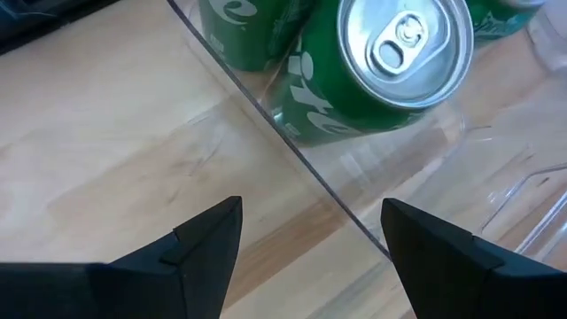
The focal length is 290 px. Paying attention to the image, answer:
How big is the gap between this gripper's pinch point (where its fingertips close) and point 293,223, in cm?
11.7

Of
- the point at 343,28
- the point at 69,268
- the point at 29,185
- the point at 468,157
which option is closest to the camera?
the point at 69,268

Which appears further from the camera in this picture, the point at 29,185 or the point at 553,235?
the point at 553,235

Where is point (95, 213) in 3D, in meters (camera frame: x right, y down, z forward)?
(-0.130, 0.035, 0.194)

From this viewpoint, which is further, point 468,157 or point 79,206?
point 468,157

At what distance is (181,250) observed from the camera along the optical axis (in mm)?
65

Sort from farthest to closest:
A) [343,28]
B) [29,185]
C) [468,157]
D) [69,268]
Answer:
[468,157] → [29,185] → [343,28] → [69,268]

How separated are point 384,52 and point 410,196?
175 millimetres

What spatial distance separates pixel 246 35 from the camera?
0.513 ft

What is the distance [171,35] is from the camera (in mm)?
201

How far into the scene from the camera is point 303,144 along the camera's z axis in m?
0.219

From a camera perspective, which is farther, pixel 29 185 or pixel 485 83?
pixel 485 83

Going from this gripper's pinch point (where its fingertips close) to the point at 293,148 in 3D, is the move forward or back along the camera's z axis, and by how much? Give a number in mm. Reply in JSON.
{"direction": "forward", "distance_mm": 111}

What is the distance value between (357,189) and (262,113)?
0.097 m

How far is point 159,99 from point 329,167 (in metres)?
0.135

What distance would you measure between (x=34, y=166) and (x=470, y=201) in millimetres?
341

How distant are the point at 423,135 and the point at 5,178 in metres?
0.306

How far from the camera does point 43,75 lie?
0.608 ft

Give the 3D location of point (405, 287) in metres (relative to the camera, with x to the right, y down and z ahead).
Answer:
(0.037, 0.039, 0.088)

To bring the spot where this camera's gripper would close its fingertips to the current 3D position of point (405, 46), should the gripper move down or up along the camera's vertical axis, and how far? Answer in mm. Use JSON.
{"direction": "up", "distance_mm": 59}

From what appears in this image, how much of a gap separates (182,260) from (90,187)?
172 mm

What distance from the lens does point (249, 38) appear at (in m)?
0.159

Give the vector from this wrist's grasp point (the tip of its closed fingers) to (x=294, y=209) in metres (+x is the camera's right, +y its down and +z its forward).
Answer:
(-0.004, 0.018, 0.113)

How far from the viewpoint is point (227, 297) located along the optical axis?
0.699ft

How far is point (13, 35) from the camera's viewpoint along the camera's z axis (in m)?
0.176

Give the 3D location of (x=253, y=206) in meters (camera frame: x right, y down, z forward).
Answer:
(-0.024, 0.034, 0.216)

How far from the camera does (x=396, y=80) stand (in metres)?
0.100
